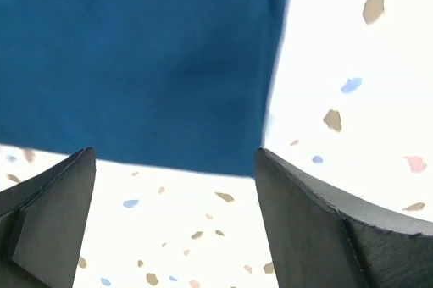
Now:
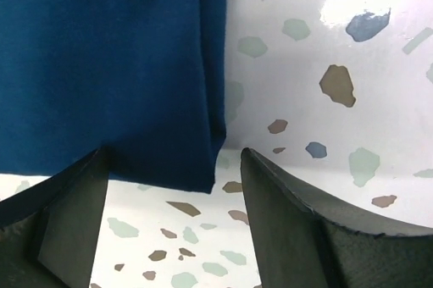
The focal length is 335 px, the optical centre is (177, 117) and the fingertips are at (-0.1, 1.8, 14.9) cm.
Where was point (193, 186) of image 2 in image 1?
[232, 171]
